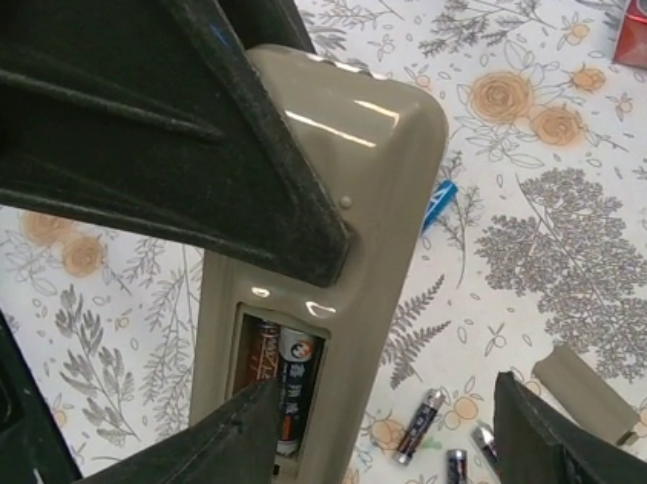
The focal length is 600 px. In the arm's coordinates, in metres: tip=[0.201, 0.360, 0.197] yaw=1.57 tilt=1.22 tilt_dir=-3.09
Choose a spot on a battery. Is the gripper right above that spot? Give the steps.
Battery: pixel (457, 458)
Spot straight below the gripper: (434, 467)
Error right in the image ≈ 0.012 m
Error up in the image ≈ 0.003 m
Image right, in the arm's axes = (cos(yaw), sin(yaw)) = (cos(1.57), sin(1.57)) = (0.001, 1.000)
Image up, in the arm's axes = (-sin(yaw), cos(yaw)) = (-1.000, 0.001)
Move = error right · image right + error up · image up = 0.012 · (0.001, 1.000) + 0.003 · (-1.000, 0.001) = (-0.003, 0.012) m
New position = tip + move = (0.201, 0.360) + (-0.003, 0.012) = (0.198, 0.372) m
Length of the move = √((-0.003)² + 0.012²) = 0.012 m
Lined up (within 0.02 m)? 0.012 < 0.02, so yes
